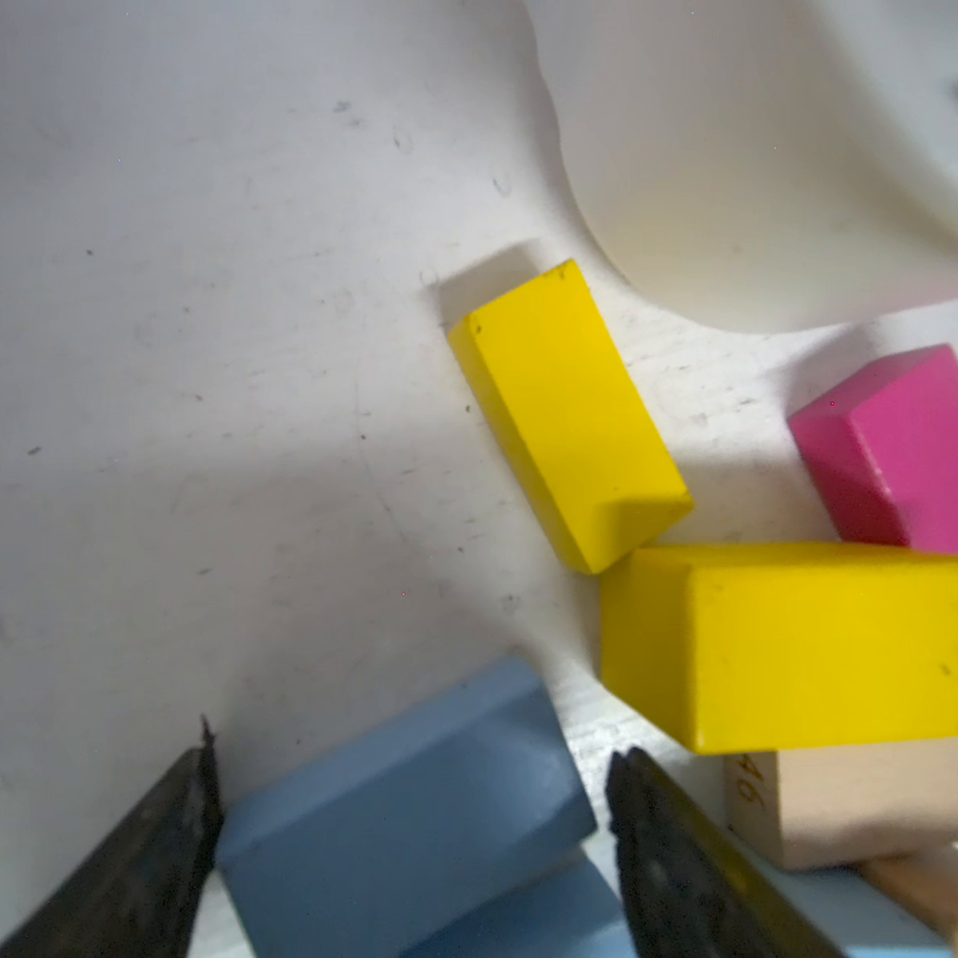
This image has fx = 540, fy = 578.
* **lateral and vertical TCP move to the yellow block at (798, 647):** 63 mm to the right and 25 mm up
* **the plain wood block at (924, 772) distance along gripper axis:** 6 mm
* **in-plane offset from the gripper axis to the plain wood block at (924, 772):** 100 mm to the right and 9 mm down
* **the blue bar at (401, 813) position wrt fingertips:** 1 mm to the left, 1 mm down and 6 mm back
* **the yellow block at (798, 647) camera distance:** 87 mm
